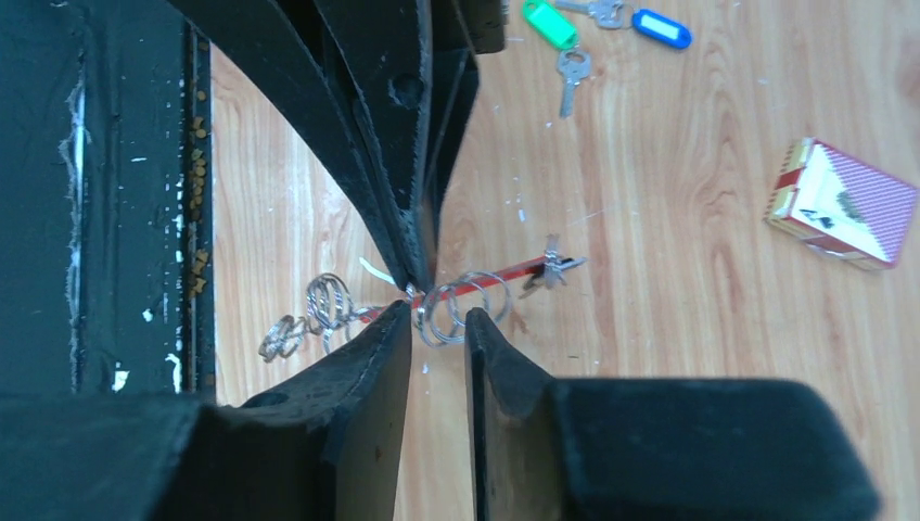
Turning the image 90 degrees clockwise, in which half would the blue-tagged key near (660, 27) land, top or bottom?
bottom

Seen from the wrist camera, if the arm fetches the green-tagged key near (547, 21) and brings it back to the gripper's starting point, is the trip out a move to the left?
no

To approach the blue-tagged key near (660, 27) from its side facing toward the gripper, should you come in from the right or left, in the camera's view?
left

